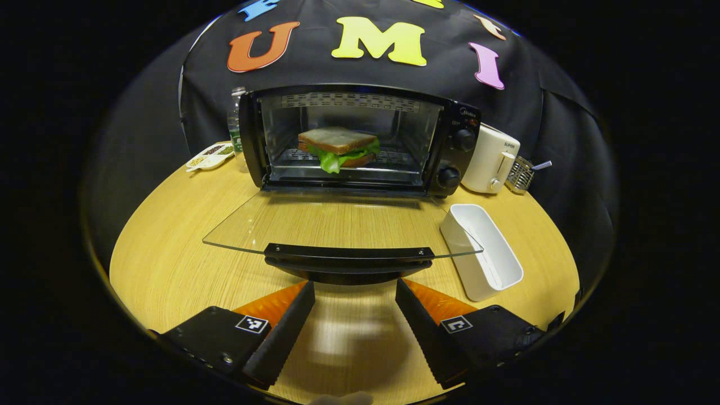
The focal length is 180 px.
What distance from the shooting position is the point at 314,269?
12.1cm

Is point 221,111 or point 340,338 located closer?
point 340,338

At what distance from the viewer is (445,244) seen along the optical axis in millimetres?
211

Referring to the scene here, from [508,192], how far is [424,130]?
30.9cm

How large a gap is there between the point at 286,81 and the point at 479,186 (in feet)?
2.131

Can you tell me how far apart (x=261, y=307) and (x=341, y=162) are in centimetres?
21.2

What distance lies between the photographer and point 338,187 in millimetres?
250

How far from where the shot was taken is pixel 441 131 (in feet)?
0.628

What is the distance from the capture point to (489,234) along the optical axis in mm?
189

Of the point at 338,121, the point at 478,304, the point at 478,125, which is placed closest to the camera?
the point at 478,304

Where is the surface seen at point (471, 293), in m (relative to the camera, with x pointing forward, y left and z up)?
(0.148, -0.125, -0.110)

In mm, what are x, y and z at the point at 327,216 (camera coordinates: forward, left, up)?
(242, 42, -15)

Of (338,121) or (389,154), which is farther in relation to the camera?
(338,121)

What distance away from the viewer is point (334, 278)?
0.124m

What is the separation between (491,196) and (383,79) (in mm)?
499

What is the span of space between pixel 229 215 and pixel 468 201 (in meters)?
0.410

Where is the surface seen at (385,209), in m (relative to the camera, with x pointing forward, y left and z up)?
(0.258, -0.040, -0.005)

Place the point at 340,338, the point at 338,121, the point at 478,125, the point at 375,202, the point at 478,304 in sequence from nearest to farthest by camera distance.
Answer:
the point at 340,338 → the point at 478,304 → the point at 478,125 → the point at 375,202 → the point at 338,121

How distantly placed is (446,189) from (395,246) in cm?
12.8

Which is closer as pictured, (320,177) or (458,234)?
(458,234)

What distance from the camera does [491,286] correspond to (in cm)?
12.2

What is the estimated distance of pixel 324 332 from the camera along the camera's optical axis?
0.126 meters

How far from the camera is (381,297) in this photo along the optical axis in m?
0.159
